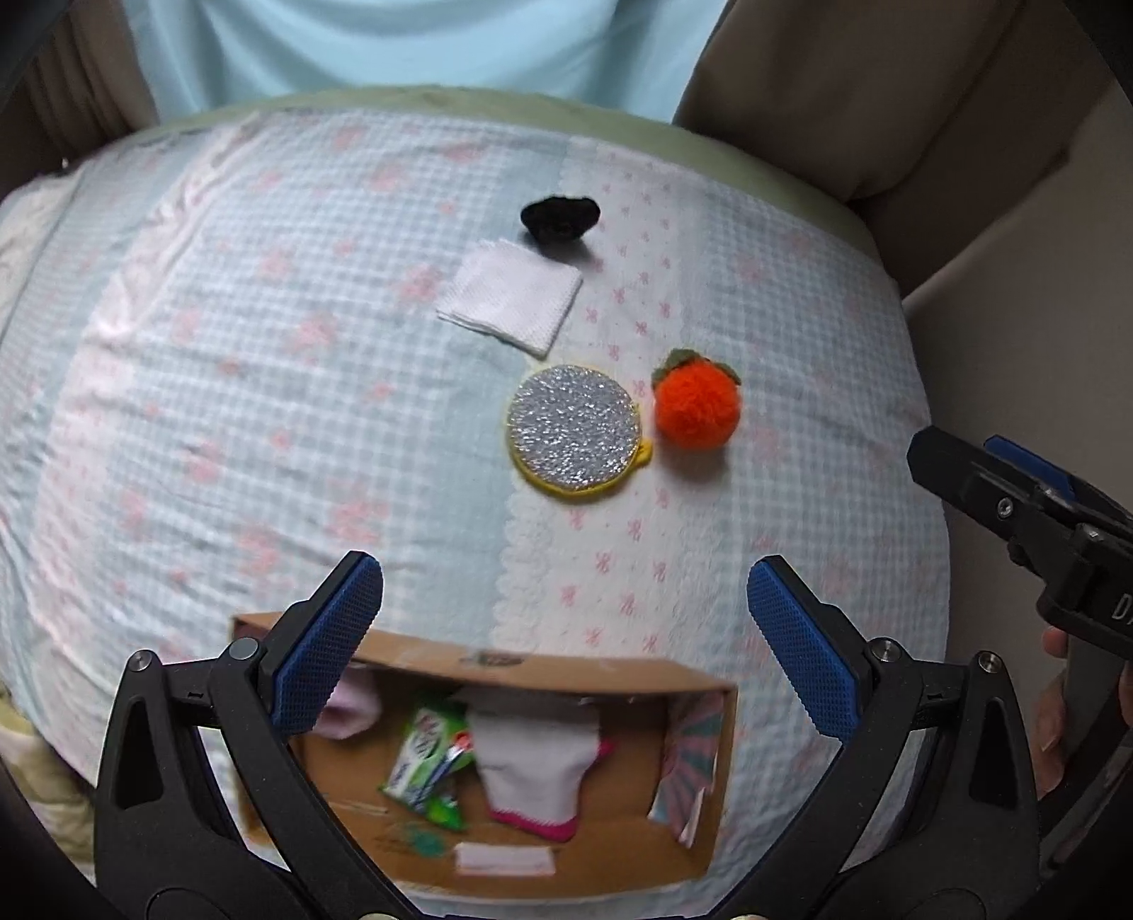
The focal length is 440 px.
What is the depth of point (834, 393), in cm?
42.7
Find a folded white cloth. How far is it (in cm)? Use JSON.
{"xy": [512, 296], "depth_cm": 38.3}
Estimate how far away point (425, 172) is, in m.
0.413
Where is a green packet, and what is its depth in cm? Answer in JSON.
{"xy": [425, 761], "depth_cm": 22.3}
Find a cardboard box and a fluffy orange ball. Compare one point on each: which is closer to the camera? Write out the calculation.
Cardboard box: pixel (680, 676), depth ≈ 24.8 cm
Fluffy orange ball: pixel (696, 405), depth ≈ 32.6 cm
Depths: 24.8 < 32.6
Closer: cardboard box
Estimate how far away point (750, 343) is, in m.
0.423
